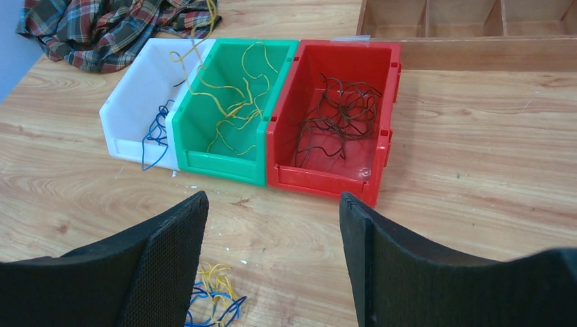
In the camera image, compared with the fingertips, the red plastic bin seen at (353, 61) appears higher.
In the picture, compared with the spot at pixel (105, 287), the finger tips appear higher.
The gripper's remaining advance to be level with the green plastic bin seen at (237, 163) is 135 mm.
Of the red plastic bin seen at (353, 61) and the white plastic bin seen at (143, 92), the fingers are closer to the red plastic bin.
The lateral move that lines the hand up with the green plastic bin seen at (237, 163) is 51 mm to the left.
